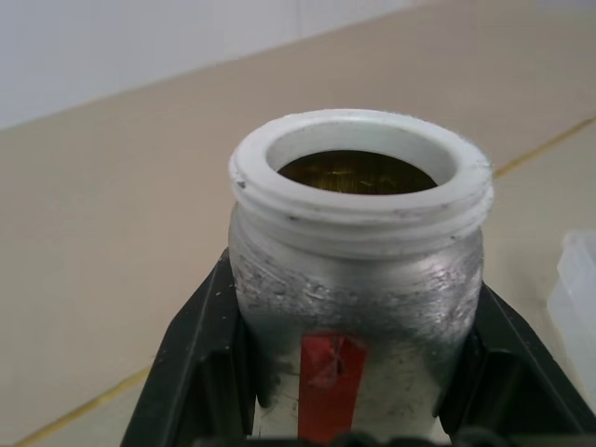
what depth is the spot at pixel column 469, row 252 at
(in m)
roughly 0.057 meters

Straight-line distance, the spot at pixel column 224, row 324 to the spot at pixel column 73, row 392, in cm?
roughly 14.1 centimeters

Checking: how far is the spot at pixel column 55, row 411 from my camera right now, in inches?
roughly 6.0 inches

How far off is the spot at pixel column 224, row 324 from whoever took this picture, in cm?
roughly 6.2 centimeters

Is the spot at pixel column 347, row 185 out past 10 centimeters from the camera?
no

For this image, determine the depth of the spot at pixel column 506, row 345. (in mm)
roughly 60 millimeters

